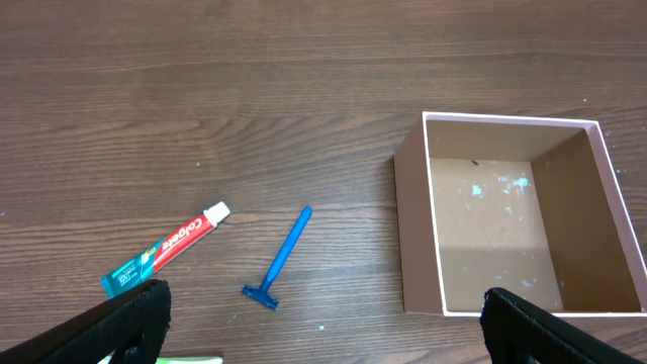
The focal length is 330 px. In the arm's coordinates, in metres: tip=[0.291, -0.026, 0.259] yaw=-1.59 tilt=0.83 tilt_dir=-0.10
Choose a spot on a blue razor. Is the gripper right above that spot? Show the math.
Blue razor: at (259, 293)
Where the gripper would land: (300, 305)
Gap right in the image ≈ -0.043 m
Gap up in the image ≈ 0.012 m
Image right, in the arm's axes = (cos(yaw), sin(yaw)) = (cos(-1.59), sin(-1.59)) = (-0.019, -1.000)
Image up, in the arm's axes = (-sin(yaw), cos(yaw)) = (1.000, -0.019)
Move = gap right · image right + gap up · image up = -0.043 · (-0.019, -1.000) + 0.012 · (1.000, -0.019) = (0.013, 0.043) m
New position = tip + move = (0.291, -0.026) + (0.013, 0.043) = (0.304, 0.017) m
Distance to move = √(0.013² + 0.043²) = 0.045 m
Lined up (within 0.02 m)? 0.045 ≥ 0.02, so no
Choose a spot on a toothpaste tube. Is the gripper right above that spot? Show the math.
Toothpaste tube: at (147, 263)
Where the gripper would land: (300, 305)
Gap right in the image ≈ -0.160 m
Gap up in the image ≈ 0.039 m
Image right, in the arm's axes = (cos(yaw), sin(yaw)) = (cos(-1.59), sin(-1.59)) = (-0.019, -1.000)
Image up, in the arm's axes = (-sin(yaw), cos(yaw)) = (1.000, -0.019)
Move = gap right · image right + gap up · image up = -0.160 · (-0.019, -1.000) + 0.039 · (1.000, -0.019) = (0.042, 0.159) m
New position = tip + move = (0.291, -0.026) + (0.042, 0.159) = (0.333, 0.133) m
Distance to move = √(0.042² + 0.159²) = 0.164 m
Lined up (within 0.02 m)? 0.164 ≥ 0.02, so no
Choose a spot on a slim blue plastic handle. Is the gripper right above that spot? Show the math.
Slim blue plastic handle: at (299, 225)
Where the gripper would land: (300, 305)
Gap right in the image ≈ -0.004 m
Gap up in the image ≈ 0.084 m
Image right, in the arm's axes = (cos(yaw), sin(yaw)) = (cos(-1.59), sin(-1.59)) = (-0.019, -1.000)
Image up, in the arm's axes = (-sin(yaw), cos(yaw)) = (1.000, -0.019)
Move = gap right · image right + gap up · image up = -0.004 · (-0.019, -1.000) + 0.084 · (1.000, -0.019) = (0.084, 0.002) m
New position = tip + move = (0.291, -0.026) + (0.084, 0.002) = (0.375, -0.024) m
Distance to move = √(0.084² + 0.002²) = 0.084 m
Lined up (within 0.02 m)? 0.084 ≥ 0.02, so no
